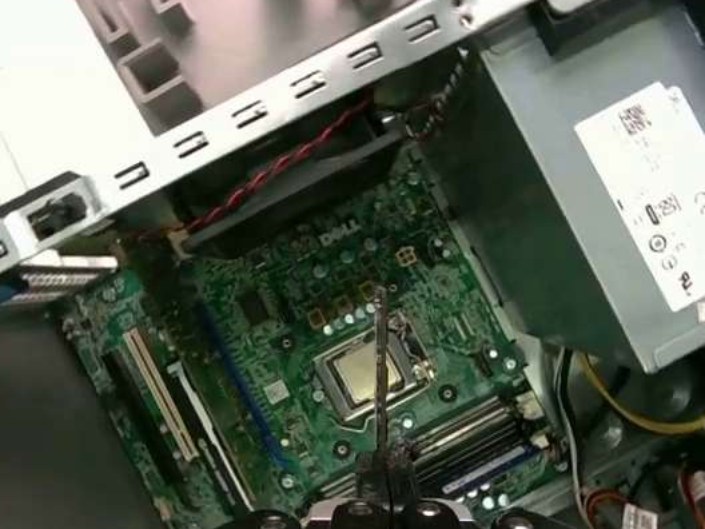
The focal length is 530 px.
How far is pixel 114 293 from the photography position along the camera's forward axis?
0.329 metres

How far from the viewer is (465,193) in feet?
0.980

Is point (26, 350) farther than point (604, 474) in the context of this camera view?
No

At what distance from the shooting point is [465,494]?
32.2 cm

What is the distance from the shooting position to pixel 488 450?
322 mm

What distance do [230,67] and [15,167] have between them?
0.511 ft

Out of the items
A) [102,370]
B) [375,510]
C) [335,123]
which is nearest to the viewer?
[375,510]

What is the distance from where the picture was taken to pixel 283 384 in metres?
0.330

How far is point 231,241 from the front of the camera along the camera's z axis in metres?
0.232

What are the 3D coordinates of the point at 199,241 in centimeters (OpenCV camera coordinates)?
(-5.5, -0.8, 18.9)

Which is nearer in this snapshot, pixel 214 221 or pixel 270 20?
pixel 214 221

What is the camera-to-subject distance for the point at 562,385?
1.075 ft

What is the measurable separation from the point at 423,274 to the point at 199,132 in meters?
0.191

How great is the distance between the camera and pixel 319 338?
0.332m

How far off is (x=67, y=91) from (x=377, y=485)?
0.334m

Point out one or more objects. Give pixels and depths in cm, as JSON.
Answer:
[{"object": "CPU socket", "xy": [361, 378], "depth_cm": 32.6}]

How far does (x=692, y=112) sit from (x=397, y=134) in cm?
11.1

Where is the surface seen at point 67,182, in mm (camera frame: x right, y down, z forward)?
(-98, -28, 180)
